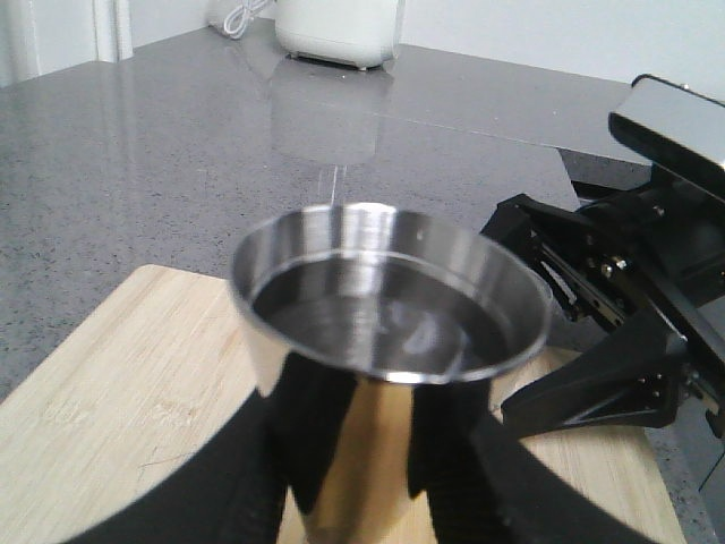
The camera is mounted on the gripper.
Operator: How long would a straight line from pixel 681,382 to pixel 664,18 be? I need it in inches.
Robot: 44.7 in.
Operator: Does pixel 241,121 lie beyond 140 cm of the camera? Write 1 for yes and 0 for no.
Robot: 0
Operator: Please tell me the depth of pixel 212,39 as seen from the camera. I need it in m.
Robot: 0.987 m.
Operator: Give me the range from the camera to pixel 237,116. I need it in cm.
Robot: 65.0 cm.
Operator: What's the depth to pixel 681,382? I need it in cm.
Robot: 22.7 cm.
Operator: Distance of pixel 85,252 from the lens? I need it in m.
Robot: 0.364 m.
